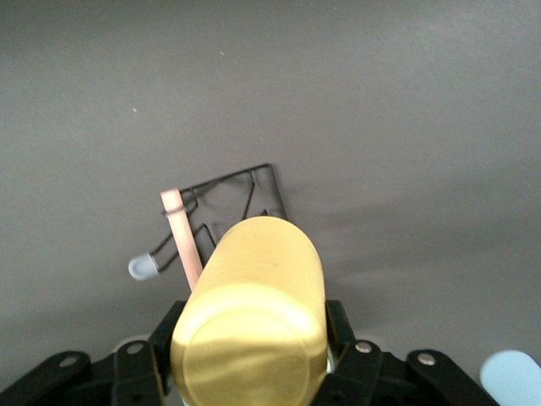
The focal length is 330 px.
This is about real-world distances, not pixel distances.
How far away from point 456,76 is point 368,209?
184 mm

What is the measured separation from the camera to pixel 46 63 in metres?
0.393

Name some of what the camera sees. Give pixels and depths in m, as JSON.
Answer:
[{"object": "peg", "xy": [144, 268], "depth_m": 0.282}, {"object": "yellow cup", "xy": [254, 312], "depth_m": 0.111}]

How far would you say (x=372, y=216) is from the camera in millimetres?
414

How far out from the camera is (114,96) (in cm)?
39.7

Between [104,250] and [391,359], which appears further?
[104,250]

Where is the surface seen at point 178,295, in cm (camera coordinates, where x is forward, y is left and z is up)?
(44.6, 12.8, -12.5)

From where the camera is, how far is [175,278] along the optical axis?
17.36 inches

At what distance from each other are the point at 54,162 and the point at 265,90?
286 millimetres

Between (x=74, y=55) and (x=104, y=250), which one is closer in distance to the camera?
(x=74, y=55)

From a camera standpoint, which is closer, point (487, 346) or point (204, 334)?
point (204, 334)

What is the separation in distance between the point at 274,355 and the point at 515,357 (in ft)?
1.595

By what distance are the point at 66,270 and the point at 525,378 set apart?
635 millimetres

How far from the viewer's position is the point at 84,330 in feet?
1.517

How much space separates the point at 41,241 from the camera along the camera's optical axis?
439mm

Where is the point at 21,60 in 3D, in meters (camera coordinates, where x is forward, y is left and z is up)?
(0.394, 0.305, 0.175)

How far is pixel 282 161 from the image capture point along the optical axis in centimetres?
40.5

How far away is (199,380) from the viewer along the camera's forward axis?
0.374 ft
